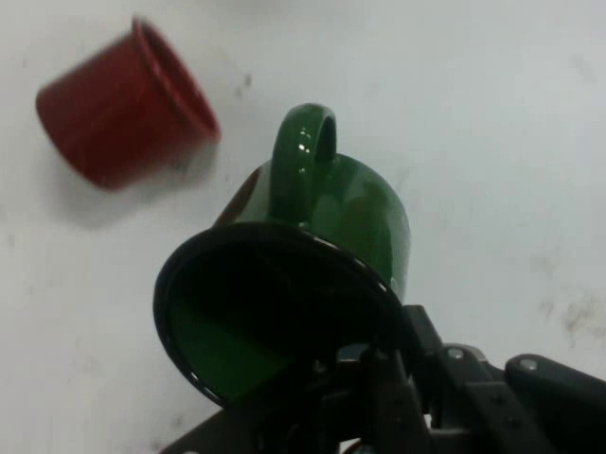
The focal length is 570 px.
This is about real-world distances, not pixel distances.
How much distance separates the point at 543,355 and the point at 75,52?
424 millimetres

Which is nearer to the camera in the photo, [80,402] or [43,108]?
[43,108]

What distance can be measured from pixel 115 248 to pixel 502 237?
0.946ft

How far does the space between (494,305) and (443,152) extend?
0.376 ft

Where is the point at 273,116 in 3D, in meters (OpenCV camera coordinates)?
(-0.023, -0.085, 0.440)

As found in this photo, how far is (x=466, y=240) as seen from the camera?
409 mm

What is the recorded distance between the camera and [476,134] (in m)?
0.417

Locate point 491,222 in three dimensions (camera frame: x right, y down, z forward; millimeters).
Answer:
(134, -3, 408)

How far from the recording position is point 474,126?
418 mm

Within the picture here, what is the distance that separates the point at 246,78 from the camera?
0.446 metres

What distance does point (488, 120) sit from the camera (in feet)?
1.370

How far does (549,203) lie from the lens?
405 millimetres

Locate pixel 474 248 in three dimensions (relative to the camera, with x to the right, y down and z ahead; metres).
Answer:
(0.121, 0.015, 0.407)

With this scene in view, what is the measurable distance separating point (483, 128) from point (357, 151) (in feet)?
0.301

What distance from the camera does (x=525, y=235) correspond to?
40.4 centimetres

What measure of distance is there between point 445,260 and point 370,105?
5.04 inches

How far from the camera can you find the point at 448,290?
16.00 inches

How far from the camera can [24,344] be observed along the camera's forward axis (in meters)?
0.446

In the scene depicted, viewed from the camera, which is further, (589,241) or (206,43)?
(206,43)

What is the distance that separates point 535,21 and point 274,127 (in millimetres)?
206

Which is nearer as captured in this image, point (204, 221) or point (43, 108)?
point (43, 108)
